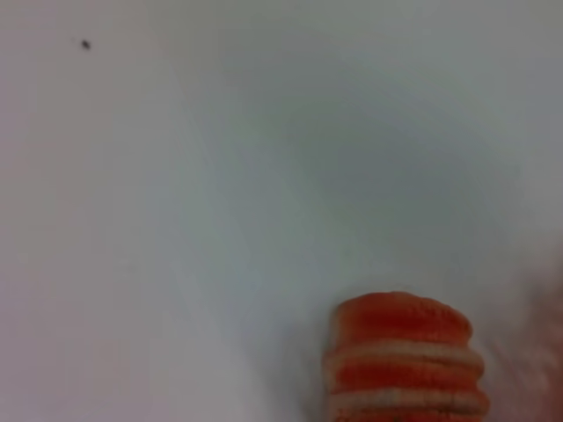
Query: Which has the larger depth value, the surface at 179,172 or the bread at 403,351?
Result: The surface at 179,172.
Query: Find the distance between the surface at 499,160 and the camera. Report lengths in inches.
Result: About 11in.
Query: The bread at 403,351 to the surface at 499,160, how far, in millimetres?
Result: About 137mm.
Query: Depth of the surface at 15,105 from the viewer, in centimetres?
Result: About 24cm.
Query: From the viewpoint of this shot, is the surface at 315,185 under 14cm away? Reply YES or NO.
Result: NO.
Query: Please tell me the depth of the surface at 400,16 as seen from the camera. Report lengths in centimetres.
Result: About 30cm.
